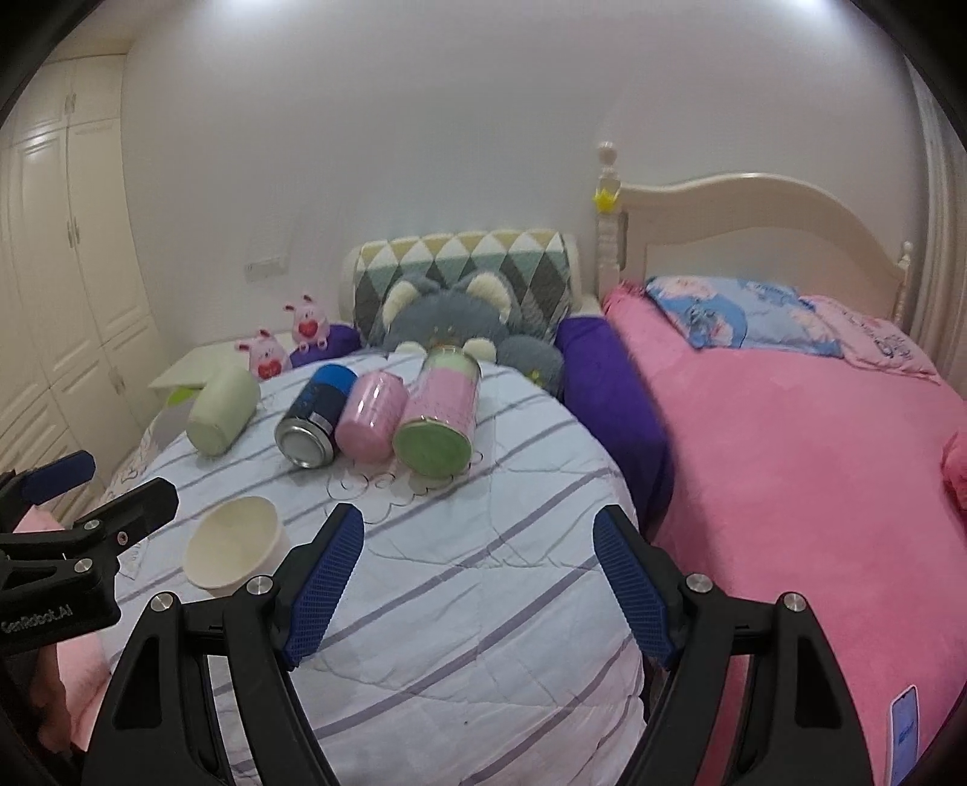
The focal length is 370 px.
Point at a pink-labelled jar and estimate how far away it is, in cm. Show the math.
Position in the image: (378, 396)
Edge pixels: (358, 460), (384, 371)
Size in pixels = √((384 − 358)² + (460 − 371)²) = 93 px
Physical size ≈ 8.9 cm
Distance = focal length × physical size / size in pixels = 370 × 8.9 / 93 = 35.4 cm
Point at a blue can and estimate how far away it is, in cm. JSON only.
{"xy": [303, 432], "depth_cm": 31.8}
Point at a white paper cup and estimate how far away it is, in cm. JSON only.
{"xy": [240, 542], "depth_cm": 17.6}
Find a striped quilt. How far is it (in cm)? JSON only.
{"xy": [478, 653], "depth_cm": 18.7}
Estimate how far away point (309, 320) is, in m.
0.94
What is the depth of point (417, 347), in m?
0.95
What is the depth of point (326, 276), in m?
1.27
